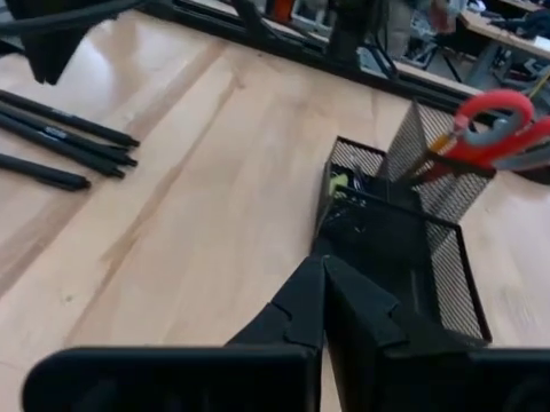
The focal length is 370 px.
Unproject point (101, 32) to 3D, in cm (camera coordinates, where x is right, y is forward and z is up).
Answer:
(-22.8, 49.0, 22.8)

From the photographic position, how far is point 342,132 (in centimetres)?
45.4

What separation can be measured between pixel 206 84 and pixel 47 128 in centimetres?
20.0

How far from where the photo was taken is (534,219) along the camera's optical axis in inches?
16.50

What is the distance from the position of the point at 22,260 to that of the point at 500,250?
0.398 metres

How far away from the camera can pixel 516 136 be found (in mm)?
208

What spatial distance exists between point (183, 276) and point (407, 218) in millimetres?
170

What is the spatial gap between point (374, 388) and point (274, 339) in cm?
1.9

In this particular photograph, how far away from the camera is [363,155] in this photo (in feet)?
1.187

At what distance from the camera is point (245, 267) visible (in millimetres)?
267

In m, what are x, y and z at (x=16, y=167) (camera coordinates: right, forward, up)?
(-0.190, 0.276, 0.028)

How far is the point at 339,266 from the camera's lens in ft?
0.308

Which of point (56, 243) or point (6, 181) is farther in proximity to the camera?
point (6, 181)

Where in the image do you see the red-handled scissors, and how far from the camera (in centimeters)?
(511,126), 20.4 centimeters

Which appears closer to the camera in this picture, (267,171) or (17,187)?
(17,187)

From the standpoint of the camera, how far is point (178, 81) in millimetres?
444

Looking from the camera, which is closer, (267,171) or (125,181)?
(125,181)

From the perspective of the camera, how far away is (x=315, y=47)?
0.615 meters
